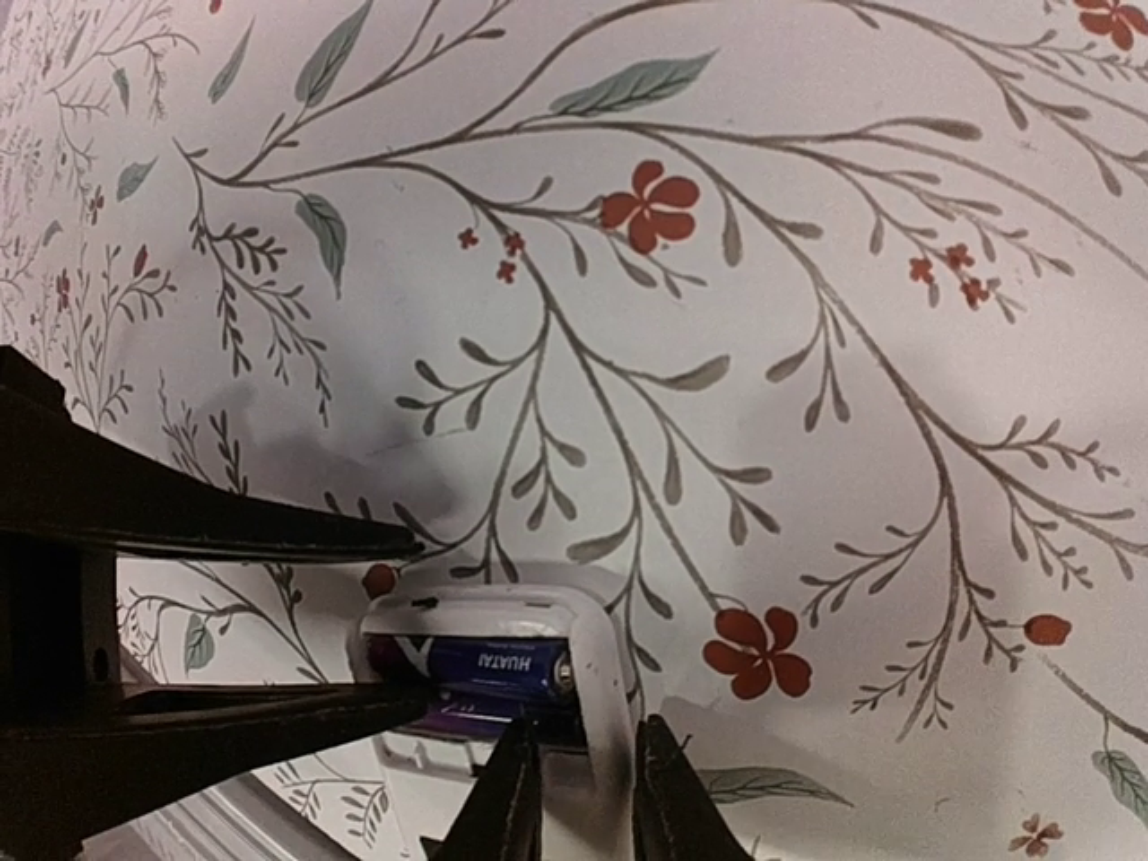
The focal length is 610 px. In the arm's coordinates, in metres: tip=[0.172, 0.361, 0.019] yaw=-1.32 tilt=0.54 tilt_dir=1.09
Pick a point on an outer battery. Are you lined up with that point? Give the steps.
Outer battery: at (504, 668)
Going straight down, the gripper lands at: (610, 707)
Offset right in the picture ≈ -0.012 m
Offset up in the picture ≈ 0.013 m
Picture right, in the arm's axes = (cos(yaw), sin(yaw)) = (cos(-1.32), sin(-1.32)) = (0.248, -0.969)
Picture up, in the arm's axes = (-sin(yaw), cos(yaw)) = (0.969, 0.248)
Move = offset right · picture right + offset up · picture up = -0.012 · (0.248, -0.969) + 0.013 · (0.969, 0.248) = (0.010, 0.015) m
Target = tip + move = (0.172, 0.361) + (0.010, 0.015) = (0.182, 0.376) m
Length of the move = √(0.010² + 0.015²) = 0.018 m
Lined up (within 0.02 m)? 0.018 < 0.02, so yes
